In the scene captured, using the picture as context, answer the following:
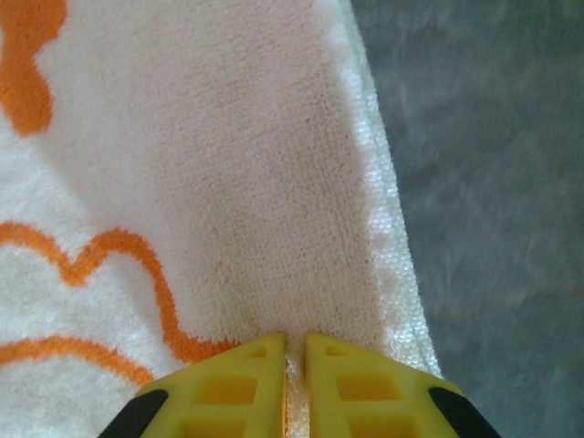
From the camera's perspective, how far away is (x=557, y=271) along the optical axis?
3.15 inches

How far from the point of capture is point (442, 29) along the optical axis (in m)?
0.08

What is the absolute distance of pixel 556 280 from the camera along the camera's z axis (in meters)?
0.08

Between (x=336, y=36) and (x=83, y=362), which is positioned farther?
(x=83, y=362)

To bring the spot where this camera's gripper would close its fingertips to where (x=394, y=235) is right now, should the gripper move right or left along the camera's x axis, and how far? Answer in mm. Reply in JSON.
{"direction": "right", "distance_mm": 23}

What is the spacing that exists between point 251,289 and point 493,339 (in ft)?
0.20

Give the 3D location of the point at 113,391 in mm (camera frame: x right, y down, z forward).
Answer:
(-51, 50, 100)

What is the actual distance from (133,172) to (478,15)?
0.09m

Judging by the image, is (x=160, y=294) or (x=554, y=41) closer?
(x=554, y=41)

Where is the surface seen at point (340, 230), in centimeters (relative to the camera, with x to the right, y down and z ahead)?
(1.1, 0.3, 8.4)

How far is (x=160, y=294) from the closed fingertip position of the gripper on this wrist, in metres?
0.04

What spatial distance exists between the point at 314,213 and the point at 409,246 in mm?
24

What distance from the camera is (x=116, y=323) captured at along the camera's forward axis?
0.10 metres

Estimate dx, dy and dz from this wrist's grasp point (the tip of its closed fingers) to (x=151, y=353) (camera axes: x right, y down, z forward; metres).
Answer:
(-0.040, 0.002, 0.003)

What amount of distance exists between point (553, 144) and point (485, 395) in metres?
0.06

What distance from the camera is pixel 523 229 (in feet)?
0.26

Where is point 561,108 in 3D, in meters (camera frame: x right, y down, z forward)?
(0.057, -0.023, 0.076)

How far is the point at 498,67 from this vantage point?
0.254ft

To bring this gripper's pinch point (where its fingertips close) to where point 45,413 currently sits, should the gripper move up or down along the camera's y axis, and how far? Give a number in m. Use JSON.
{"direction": "down", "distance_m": 0.023}

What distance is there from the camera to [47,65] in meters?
0.09

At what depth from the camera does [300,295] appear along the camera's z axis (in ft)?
0.28

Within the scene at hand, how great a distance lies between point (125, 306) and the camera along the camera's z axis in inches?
3.83

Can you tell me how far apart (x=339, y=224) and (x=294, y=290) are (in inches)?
0.77

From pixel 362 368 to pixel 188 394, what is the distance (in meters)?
0.03
